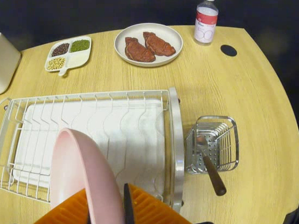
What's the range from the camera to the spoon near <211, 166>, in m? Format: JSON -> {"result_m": 0.24}
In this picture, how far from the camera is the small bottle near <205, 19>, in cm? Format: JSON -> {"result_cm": 39}
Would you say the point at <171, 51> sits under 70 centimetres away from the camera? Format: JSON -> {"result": true}
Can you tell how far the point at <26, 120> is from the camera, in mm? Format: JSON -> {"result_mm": 376}
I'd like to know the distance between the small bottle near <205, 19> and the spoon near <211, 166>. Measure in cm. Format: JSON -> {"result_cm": 40}
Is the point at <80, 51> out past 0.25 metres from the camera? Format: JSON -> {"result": true}
